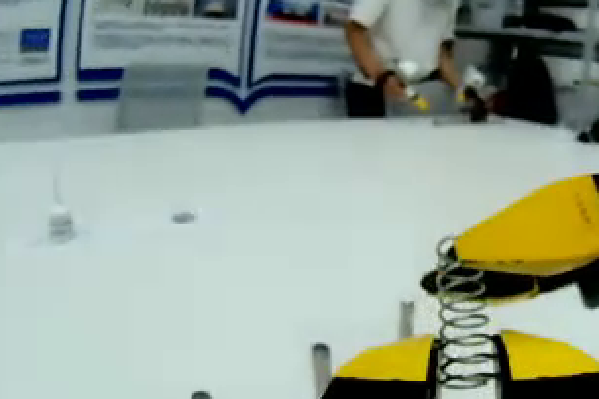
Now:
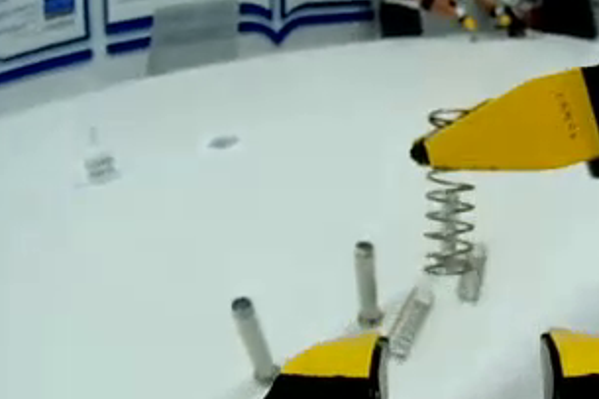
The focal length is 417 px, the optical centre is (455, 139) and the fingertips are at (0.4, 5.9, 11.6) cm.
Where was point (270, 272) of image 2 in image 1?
[225, 365]
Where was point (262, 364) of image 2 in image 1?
out of view
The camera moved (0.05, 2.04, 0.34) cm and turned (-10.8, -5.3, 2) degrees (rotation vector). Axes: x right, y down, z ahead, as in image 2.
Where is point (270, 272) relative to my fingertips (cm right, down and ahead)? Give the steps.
In image 1: (225, 365)
Lens distortion: too large to triangulate
Depth ≈ 27.2 cm
Right of the camera ≈ -13.6 cm
Down from the camera ≈ 9.7 cm
From the fingertips = (right, down, depth) - fingertips = (-13.6, 9.7, 27.2) - (0.4, 5.9, 11.6) = (-14.0, 3.8, 15.6) cm
Between the fingers? no
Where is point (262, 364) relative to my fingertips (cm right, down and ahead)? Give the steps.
In image 1: out of view, so can't triangulate
Depth ≈ 17.8 cm
Right of the camera ≈ -10.1 cm
Down from the camera ≈ 11.7 cm
From the fingertips = (right, down, depth) - fingertips = (-10.1, 11.7, 17.8) - (0.4, 5.9, 11.6) = (-10.5, 5.8, 6.2) cm
Between the fingers? no
